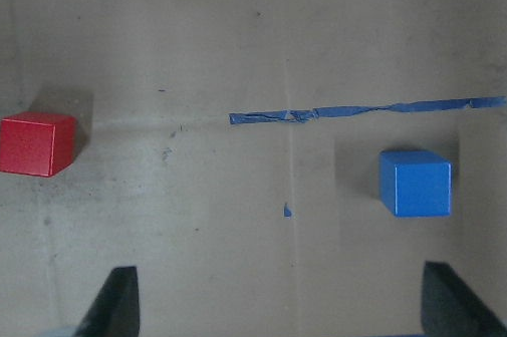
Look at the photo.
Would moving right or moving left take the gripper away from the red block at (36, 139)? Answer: right
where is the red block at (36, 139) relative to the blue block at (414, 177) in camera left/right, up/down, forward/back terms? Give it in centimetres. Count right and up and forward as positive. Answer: [-32.9, 3.2, 0.6]
